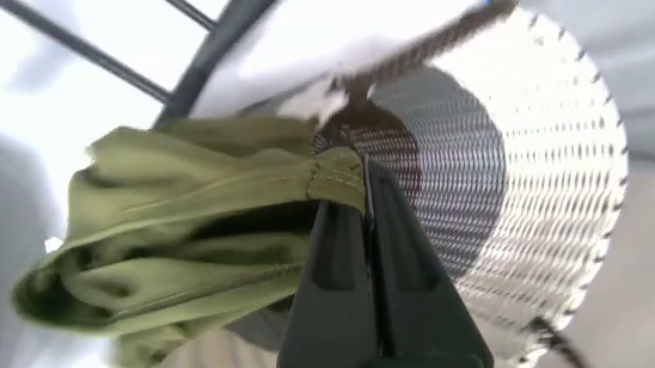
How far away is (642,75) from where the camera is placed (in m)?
0.910

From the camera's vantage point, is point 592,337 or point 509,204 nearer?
point 509,204

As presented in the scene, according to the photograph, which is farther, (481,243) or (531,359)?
(481,243)

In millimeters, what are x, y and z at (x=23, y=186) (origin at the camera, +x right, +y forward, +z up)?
(-435, 540, -4)

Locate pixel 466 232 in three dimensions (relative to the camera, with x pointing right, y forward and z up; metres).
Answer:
(0.205, 0.570, -0.071)

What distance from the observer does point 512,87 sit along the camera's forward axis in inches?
17.92

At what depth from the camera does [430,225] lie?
63.1 centimetres

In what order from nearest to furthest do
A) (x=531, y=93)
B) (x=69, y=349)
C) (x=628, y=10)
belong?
(x=531, y=93) < (x=69, y=349) < (x=628, y=10)

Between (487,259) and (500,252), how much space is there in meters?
0.019

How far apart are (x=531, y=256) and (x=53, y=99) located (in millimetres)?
688

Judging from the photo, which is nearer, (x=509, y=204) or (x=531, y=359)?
(x=531, y=359)

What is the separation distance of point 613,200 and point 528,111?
0.465 ft

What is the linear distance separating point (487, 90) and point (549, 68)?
84 millimetres

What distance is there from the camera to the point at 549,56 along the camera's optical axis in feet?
1.248

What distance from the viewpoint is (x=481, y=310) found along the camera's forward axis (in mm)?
447

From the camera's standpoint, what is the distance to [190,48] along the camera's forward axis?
2.088ft

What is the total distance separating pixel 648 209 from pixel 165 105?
3.382 feet

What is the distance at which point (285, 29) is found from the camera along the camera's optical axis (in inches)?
28.27

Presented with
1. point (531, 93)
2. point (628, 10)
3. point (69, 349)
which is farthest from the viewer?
point (628, 10)

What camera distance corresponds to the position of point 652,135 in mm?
1048

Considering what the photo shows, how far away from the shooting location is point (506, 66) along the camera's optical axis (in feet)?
1.362

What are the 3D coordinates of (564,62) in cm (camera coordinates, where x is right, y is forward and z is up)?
(23.8, 38.5, 12.2)

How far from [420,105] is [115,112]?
0.467 metres
